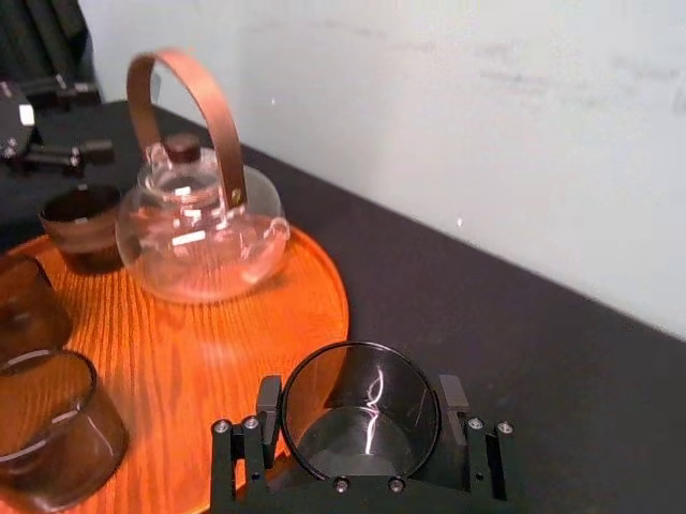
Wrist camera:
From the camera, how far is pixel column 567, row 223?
35.8 cm
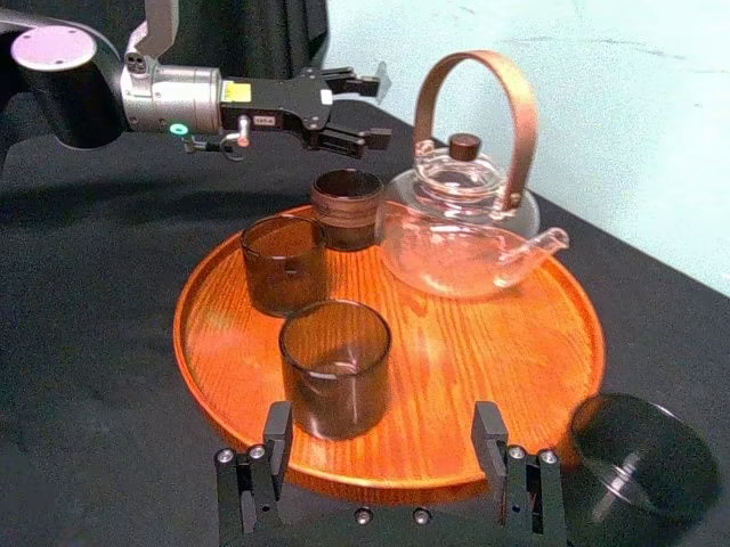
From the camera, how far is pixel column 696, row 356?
33.8 cm
